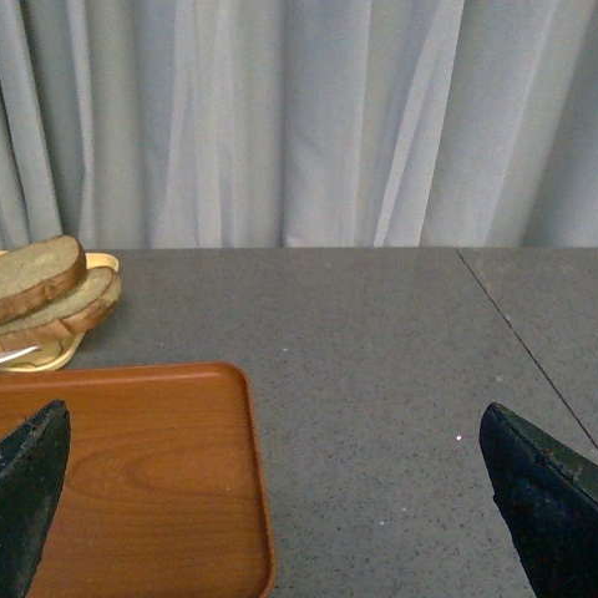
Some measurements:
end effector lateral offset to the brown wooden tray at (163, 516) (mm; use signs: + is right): -58
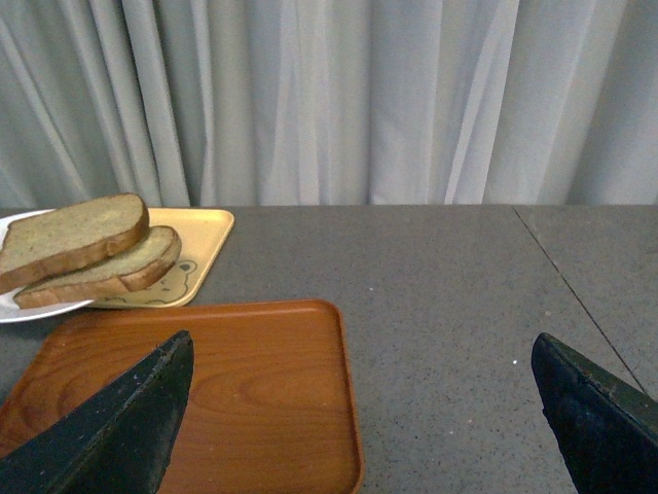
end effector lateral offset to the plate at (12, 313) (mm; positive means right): -323
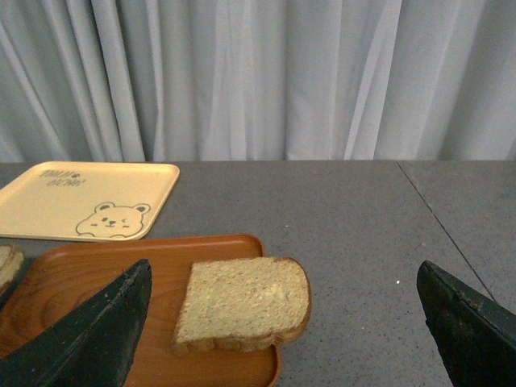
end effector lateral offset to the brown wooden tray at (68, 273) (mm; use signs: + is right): -258
